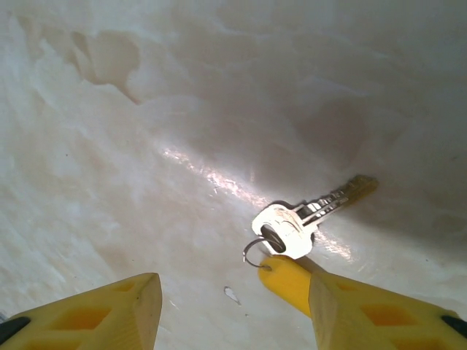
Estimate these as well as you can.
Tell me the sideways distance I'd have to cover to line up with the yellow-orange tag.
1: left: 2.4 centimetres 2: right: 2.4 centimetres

2

